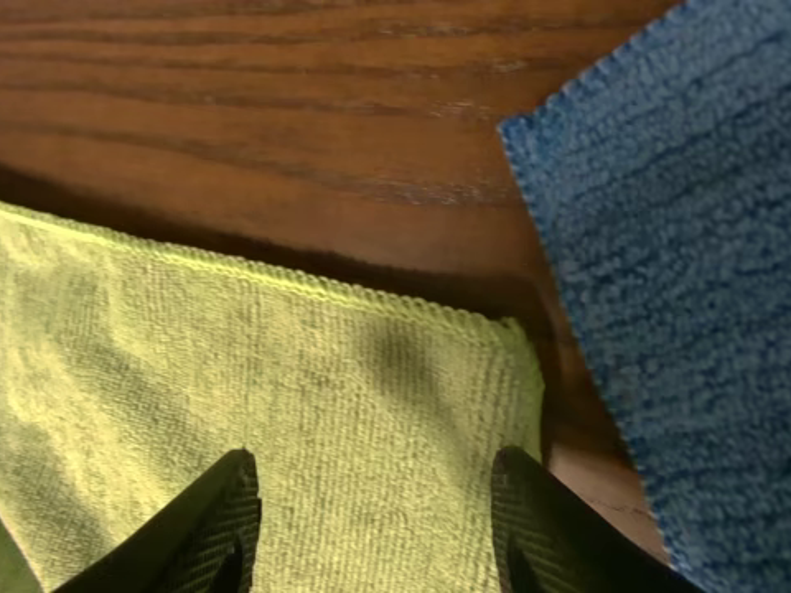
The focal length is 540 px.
Specify the displacement of the fingertips to the blue cloth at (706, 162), resolved along the gripper's left-right, up-down and forward-back axes. Use a full sentence.

The three-part move needed to put the fingertips on the blue cloth is 52 millimeters to the right, 56 millimeters up and 11 millimeters forward.

